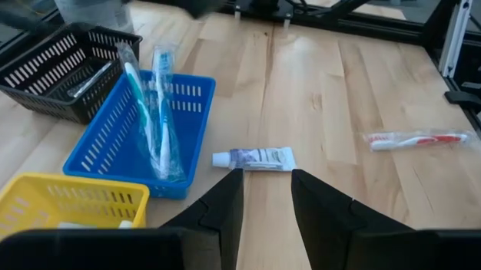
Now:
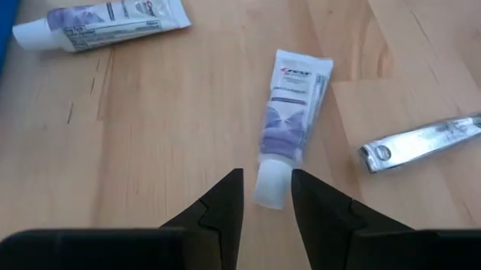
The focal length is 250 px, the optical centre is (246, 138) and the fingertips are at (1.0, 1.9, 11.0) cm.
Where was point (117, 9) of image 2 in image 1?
[263, 155]
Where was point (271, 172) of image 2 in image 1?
out of view
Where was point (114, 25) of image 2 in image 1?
[260, 164]
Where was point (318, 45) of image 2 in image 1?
[368, 200]
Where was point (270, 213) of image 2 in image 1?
out of view
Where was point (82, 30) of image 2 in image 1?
[245, 163]
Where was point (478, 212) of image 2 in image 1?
out of view
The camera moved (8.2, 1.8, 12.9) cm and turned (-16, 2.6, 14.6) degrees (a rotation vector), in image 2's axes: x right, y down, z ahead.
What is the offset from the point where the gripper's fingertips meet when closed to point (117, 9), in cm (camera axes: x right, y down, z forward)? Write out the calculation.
In image 1: (263, 155)
Lens distortion: small
With the camera's turn undone = (263, 155) rotated by (16, -2.6, -14.6) degrees = (247, 82)
Shift in x = 247 - 117 = 130 px
Pixels from centre = 247 - 246 = 1 px
Depth = (focal length * move right - pixels from centre * move ahead) / shift = (250 * 8.2 - 1 * 12.9) / 130 = (2050 - 12.9) / 130 = 2037.1 / 130 = 15.7 cm
Right of the camera: about -8.2 cm
Down from the camera: about -8.3 cm
From the fingertips = (right, down, depth) - fingertips = (-8.2, -8.3, 15.7) - (1.0, 1.9, 11.0) = (-9.2, -10.2, 4.7) cm
If I closed now, would that point be between the fingertips? no
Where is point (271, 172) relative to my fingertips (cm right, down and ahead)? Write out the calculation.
In image 1: out of view, so can't triangulate
Depth: about 11.6 cm
Right of the camera = (x - centre x) * depth / focal length = (271 - 246) * 11.6 / 250 = 1.2 cm
Down from the camera = (y - centre y) * depth / focal length = (172 - 138) * 11.6 / 250 = 1.6 cm
From the fingertips = (right, down, depth) - fingertips = (1.2, 1.6, 11.6) - (1.0, 1.9, 11.0) = (0.2, -0.3, 0.6) cm
If I closed now, would that point be between the fingertips? maybe
